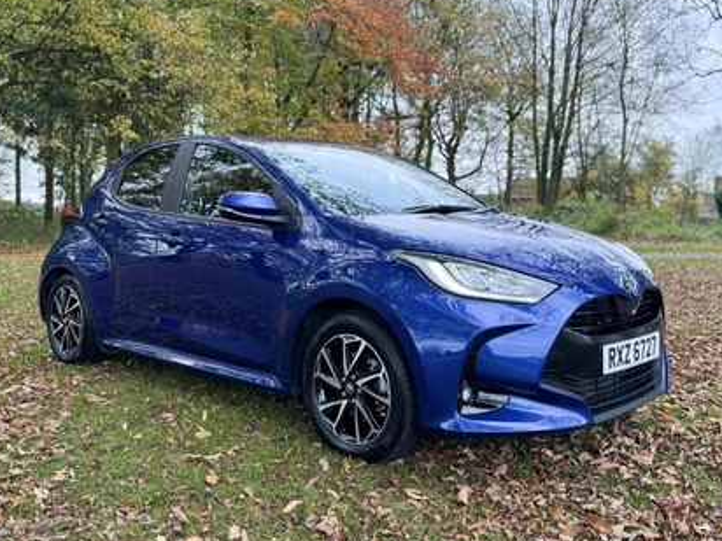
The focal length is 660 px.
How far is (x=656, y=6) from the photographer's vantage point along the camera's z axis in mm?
19143

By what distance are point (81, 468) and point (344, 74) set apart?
16735 mm

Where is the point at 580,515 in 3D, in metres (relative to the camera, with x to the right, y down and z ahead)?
(0.90, 0.99, 2.75)

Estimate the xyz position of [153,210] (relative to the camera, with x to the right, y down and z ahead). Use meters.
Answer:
(-1.27, -0.37, 4.02)

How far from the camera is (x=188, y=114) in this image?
51.9ft

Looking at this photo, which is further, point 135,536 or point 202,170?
point 202,170

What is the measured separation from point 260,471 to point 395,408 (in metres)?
0.70

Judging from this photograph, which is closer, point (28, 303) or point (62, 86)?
point (28, 303)

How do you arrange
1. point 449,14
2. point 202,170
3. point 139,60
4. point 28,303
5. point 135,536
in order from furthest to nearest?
point 449,14
point 139,60
point 28,303
point 202,170
point 135,536

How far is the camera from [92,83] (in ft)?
46.2

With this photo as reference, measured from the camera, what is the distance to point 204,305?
3576mm

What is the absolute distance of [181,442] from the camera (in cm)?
327

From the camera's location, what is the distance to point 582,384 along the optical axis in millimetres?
2773

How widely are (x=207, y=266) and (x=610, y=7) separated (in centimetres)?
2042

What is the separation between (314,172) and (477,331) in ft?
4.60

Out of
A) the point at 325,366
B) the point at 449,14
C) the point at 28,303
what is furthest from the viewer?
the point at 449,14

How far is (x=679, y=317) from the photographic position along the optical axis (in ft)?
21.6

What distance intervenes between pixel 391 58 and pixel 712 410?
1387 cm

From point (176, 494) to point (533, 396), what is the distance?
153 centimetres

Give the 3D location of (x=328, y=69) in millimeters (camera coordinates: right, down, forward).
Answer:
(-878, -5473, 17554)

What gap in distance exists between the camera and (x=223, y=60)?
15.3m

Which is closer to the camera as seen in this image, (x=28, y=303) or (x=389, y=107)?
(x=28, y=303)

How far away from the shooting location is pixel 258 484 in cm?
290
